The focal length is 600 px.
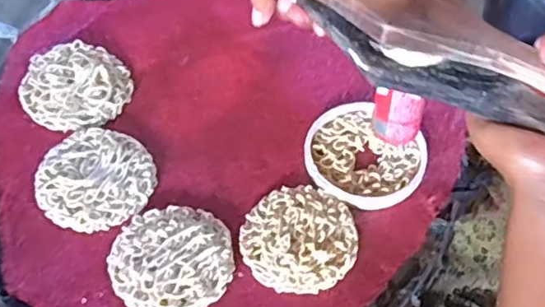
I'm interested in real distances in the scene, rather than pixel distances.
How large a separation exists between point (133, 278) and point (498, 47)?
26.1cm

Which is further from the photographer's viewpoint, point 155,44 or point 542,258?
point 155,44

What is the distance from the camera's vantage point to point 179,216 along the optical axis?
41.0 centimetres

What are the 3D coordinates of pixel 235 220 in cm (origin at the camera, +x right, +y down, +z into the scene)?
(-2.5, 4.6, 41.0)

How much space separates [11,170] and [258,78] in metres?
0.190

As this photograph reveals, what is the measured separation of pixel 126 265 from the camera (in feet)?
1.263

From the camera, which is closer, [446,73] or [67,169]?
[446,73]

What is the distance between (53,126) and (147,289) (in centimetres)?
15.2

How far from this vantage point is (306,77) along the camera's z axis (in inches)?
18.72

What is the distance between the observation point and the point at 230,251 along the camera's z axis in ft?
1.297

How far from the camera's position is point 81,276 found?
390 mm

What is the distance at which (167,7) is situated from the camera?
52.0 centimetres

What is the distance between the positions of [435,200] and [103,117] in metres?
0.249

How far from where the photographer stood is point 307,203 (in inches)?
16.22

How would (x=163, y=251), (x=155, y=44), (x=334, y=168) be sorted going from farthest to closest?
1. (x=155, y=44)
2. (x=334, y=168)
3. (x=163, y=251)

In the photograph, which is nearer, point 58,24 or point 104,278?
point 104,278

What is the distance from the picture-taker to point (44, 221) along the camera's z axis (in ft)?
1.343

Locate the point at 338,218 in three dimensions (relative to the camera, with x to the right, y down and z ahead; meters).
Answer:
(0.045, 0.044, 0.404)

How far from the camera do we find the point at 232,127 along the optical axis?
45.0 centimetres

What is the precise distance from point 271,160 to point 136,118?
4.21 inches

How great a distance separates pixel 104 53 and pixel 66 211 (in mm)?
136

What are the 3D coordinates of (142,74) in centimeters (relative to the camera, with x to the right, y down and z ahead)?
(-10.2, -6.2, 47.7)

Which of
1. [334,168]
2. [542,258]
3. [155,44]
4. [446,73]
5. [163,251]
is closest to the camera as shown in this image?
[542,258]
